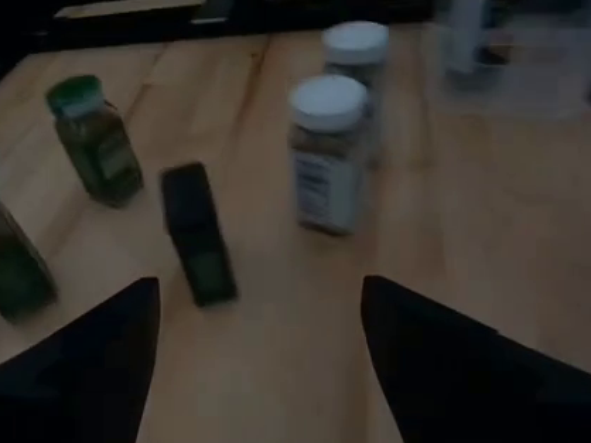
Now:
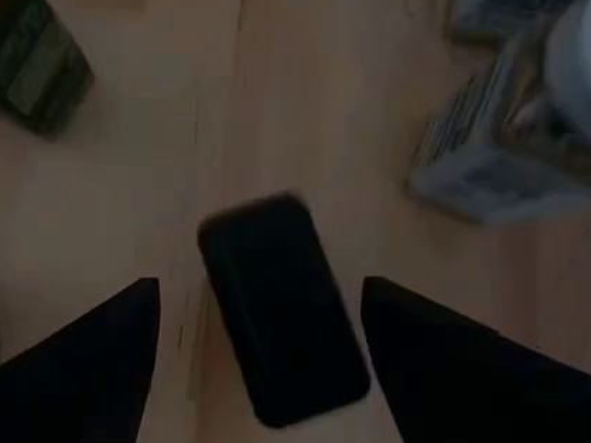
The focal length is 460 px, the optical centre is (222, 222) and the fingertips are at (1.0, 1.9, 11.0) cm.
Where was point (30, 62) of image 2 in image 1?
[115, 156]
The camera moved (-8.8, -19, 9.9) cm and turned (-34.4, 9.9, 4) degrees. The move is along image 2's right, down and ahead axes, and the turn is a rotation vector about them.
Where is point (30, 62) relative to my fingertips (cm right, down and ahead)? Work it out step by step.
Match in image 1: (115, 156)
Lens distortion: small
With the camera's turn undone = (115, 156) rotated by (34.4, -9.9, -4) degrees = (-50, -205)
Shift in y = -205 - 62 = -267 px
Pixels from centre = -205 - 222 = -427 px
Depth = (focal length * move down - pixels from centre * move ahead) / shift = (460 * (-19) - (-427) * 9.9) / (-267) = (-8740 - (-4227.3)) / (-267) = -4512.7 / (-267) = 16.9 cm
Right of the camera = (x - centre x) * depth / focal length = (30 - 222) * 16.9 / 460 = -7.1 cm
Down from the camera = (y - centre y) * depth / focal length = (62 - 222) * 16.9 / 460 = -5.9 cm
From the fingertips = (right, down, depth) - fingertips = (-7.1, -5.9, 16.9) - (1.0, 1.9, 11.0) = (-8.1, -7.8, 5.9) cm
Between the fingers? no
